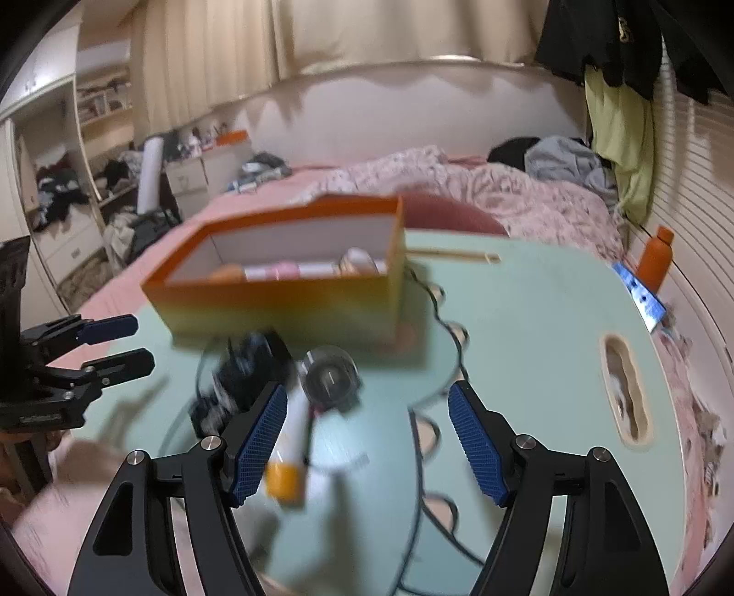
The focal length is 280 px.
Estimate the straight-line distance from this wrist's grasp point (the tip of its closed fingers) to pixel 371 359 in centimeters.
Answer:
7.3

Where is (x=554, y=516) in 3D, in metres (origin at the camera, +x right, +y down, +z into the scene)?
(0.101, 0.112, 0.096)

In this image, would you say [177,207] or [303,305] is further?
[177,207]

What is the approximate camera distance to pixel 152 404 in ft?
0.609

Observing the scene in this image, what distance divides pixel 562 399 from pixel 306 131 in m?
1.633

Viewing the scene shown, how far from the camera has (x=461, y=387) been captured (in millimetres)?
103

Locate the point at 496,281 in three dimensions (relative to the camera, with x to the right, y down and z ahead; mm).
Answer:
(122, -28, 249)

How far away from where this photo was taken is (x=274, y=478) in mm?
125

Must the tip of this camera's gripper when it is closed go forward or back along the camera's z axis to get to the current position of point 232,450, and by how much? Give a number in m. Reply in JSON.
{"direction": "back", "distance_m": 0.061}

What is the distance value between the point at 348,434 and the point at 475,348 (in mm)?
108

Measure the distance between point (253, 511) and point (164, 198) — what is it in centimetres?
196.3

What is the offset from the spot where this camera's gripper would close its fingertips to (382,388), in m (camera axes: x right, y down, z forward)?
(0.009, 0.015, 0.053)

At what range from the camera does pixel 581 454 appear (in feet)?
0.387

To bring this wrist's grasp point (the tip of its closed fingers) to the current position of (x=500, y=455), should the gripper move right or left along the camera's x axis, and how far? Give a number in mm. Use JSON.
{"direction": "right", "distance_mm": 37}

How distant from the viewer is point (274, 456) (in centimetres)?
13.4

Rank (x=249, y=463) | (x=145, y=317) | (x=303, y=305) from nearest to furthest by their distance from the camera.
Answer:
1. (x=249, y=463)
2. (x=303, y=305)
3. (x=145, y=317)

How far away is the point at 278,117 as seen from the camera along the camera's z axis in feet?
4.191

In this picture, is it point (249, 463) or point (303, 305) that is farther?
point (303, 305)

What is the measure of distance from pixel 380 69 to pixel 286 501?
4.986 feet

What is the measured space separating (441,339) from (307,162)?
5.118 ft

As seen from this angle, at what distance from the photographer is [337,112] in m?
1.189

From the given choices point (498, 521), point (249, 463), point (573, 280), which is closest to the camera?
point (249, 463)

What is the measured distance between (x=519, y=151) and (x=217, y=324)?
123.4 cm

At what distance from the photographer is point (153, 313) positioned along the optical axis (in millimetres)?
294

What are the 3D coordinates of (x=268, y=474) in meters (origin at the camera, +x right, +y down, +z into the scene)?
(-0.055, 0.089, 0.128)

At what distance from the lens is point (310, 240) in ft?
0.967
